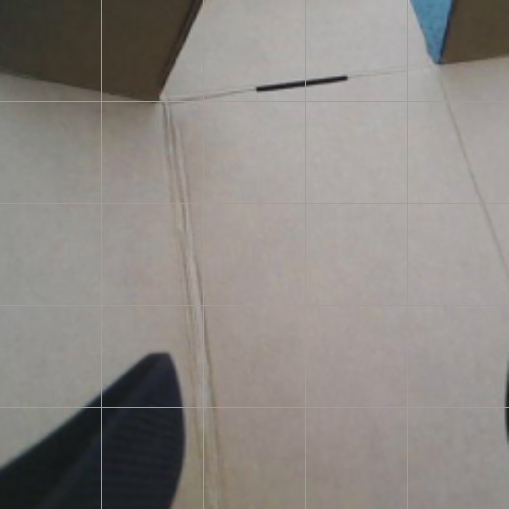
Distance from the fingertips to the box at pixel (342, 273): 230 millimeters.
